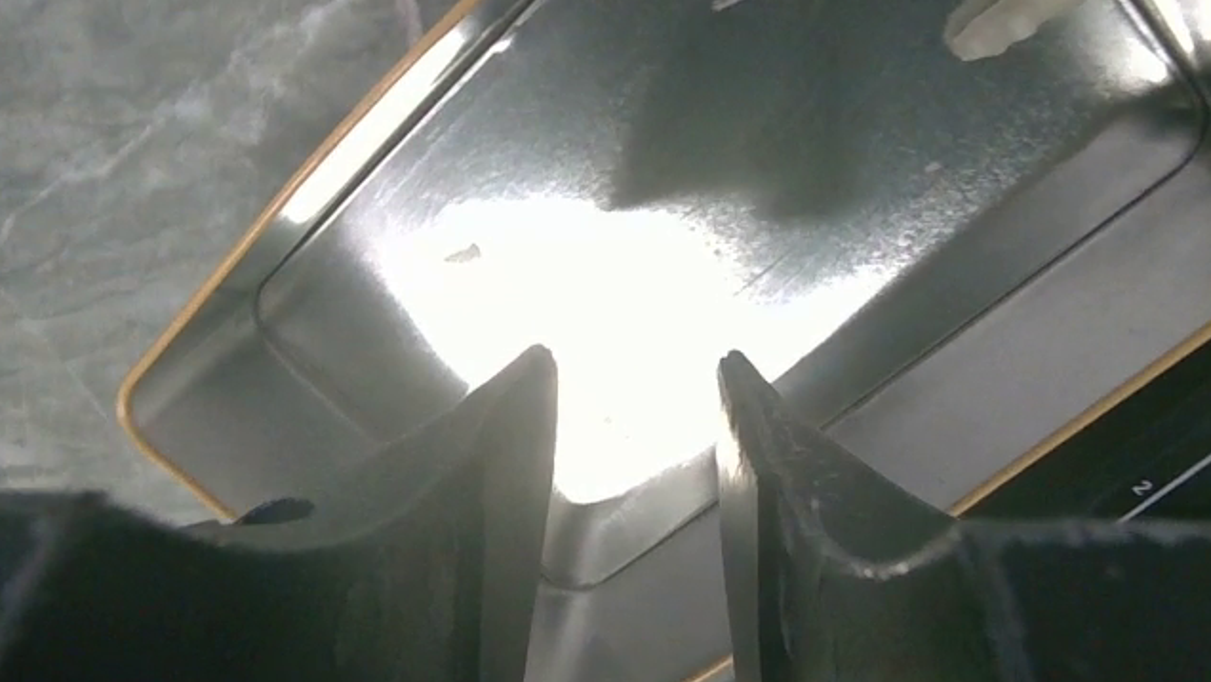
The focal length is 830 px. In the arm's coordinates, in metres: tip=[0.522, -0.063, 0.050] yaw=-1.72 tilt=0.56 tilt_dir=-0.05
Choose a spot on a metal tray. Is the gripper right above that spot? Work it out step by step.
Metal tray: pixel (669, 172)
Going straight down, the gripper lands at: (654, 286)
Gap right in the picture ≈ 0.003 m
Gap up in the picture ≈ 0.027 m
Picture right, in the arm's axes = (cos(yaw), sin(yaw)) = (cos(-1.72), sin(-1.72)) = (-0.149, -0.989)
Picture up, in the arm's axes = (-sin(yaw), cos(yaw)) = (0.989, -0.149)
Move = gap right * picture right + gap up * picture up = 0.003 * (-0.149, -0.989) + 0.027 * (0.989, -0.149) = (0.026, -0.007) m
New position = tip + move = (0.522, -0.063) + (0.026, -0.007) = (0.548, -0.070) m
Distance to move = sqrt(0.026^2 + (-0.007)^2) = 0.027 m
Lined up (within 0.02 m)? 0.027 >= 0.02, so no
